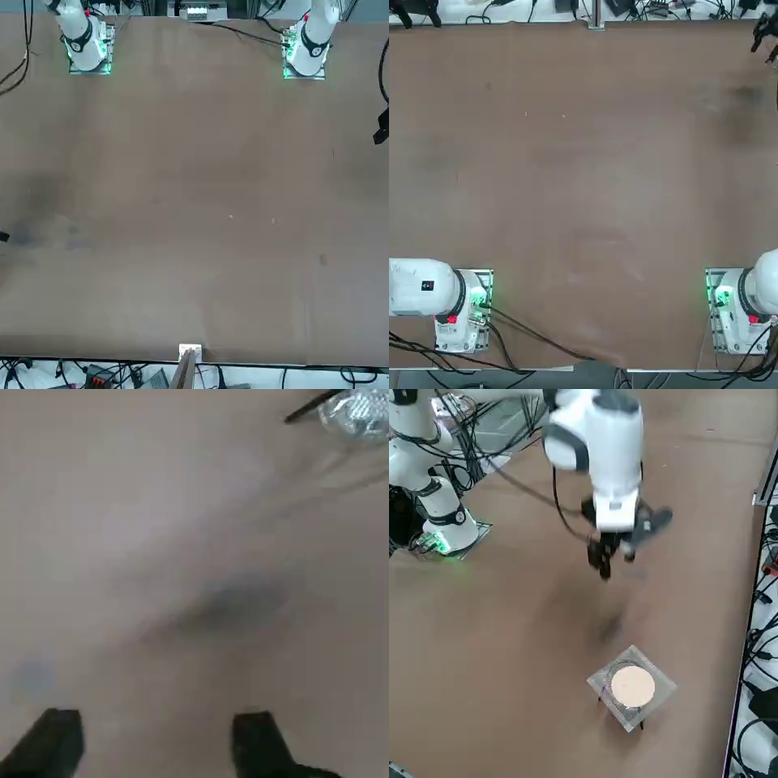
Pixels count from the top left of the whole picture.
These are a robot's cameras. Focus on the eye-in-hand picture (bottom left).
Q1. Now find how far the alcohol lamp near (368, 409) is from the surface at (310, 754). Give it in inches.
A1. 12.3 inches

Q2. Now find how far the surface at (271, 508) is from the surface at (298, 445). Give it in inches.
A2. 2.3 inches

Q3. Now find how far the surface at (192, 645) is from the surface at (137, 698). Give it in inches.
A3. 3.0 inches

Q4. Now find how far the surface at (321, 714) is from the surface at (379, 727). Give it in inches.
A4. 2.3 inches

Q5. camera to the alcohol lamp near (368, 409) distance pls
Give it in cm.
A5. 20.4 centimeters

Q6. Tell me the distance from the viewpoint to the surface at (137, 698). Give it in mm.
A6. 359 millimeters

